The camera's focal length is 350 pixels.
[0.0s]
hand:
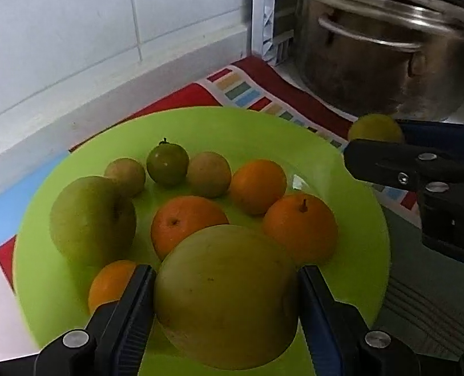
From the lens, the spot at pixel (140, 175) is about 9 inches away.
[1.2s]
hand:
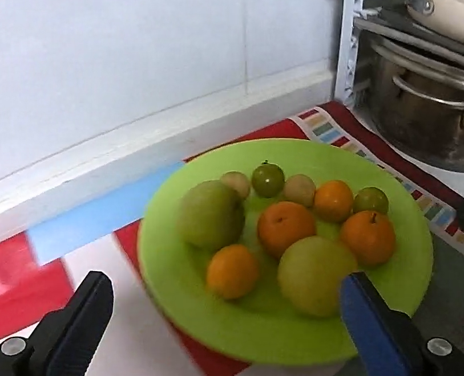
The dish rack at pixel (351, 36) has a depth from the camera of 14 inches.
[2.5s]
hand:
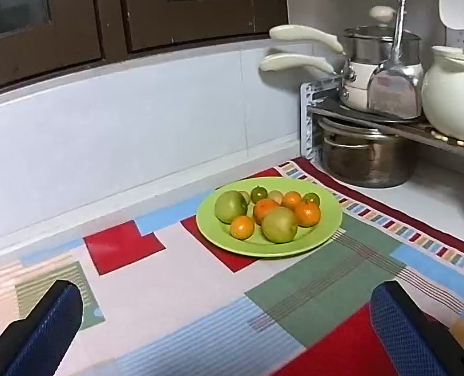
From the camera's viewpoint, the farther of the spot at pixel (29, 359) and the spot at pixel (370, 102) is the spot at pixel (370, 102).
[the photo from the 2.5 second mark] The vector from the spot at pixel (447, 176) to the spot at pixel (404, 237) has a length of 10 inches.
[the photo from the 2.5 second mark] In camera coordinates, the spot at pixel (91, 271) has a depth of 18 inches.
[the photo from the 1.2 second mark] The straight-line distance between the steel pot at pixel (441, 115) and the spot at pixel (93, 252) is 13 inches.
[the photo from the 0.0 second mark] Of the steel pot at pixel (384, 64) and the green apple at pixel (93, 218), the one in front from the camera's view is the green apple.
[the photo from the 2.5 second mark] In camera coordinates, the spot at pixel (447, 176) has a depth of 25 inches.
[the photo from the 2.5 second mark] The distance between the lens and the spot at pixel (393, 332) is 4 inches.
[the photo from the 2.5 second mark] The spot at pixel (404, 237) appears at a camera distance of 18 inches.
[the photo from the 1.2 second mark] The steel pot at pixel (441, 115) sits 12 inches from the camera.
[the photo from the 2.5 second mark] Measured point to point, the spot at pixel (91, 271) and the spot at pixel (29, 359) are 17 inches apart.
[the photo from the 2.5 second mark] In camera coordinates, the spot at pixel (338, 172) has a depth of 25 inches.
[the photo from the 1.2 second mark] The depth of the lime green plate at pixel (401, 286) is 8 inches.
